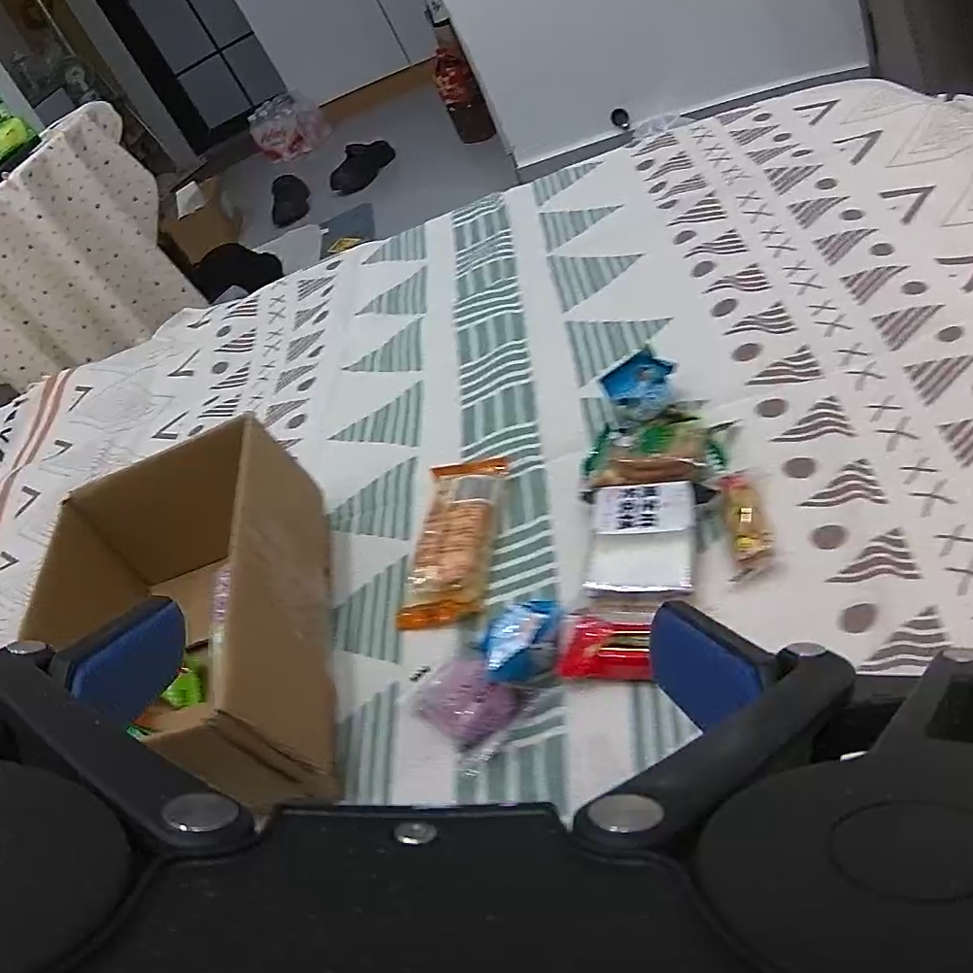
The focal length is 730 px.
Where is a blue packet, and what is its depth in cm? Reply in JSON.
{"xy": [520, 638], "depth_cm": 30.2}
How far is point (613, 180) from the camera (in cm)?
60.3
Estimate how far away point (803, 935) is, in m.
0.037
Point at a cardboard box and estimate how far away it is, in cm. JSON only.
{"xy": [170, 537], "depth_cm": 45.6}
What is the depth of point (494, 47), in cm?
139.7
